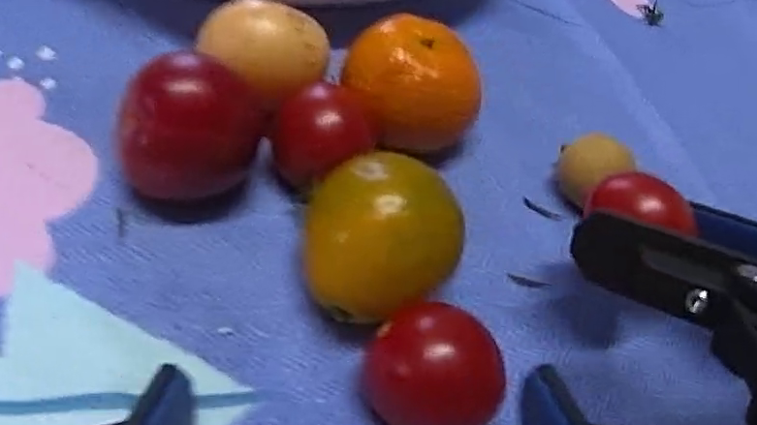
Determine the physical width of the dark maroon tomato at [190, 120].

The dark maroon tomato at [190, 120]: about 0.038 m.

Judging from the image, how far is the small glossy red tomato at [432, 374] from the dark maroon tomato at [190, 120]?

Roughly 0.082 m in a straight line.

How far does the small glossy red tomato at [432, 374] lie from the point of view of this shot?

0.118 m or so.

